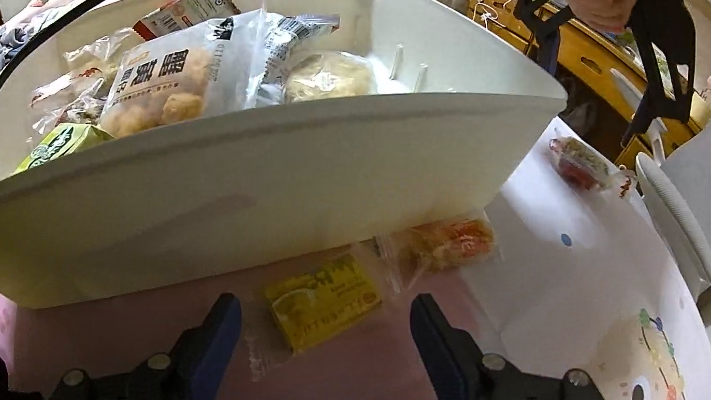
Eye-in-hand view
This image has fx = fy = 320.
Edge to edge, the yellow snack packet located at (314, 306) spans 28 millimeters.
The distance from the camera to the white bin located at (233, 191) is 93 millimeters.
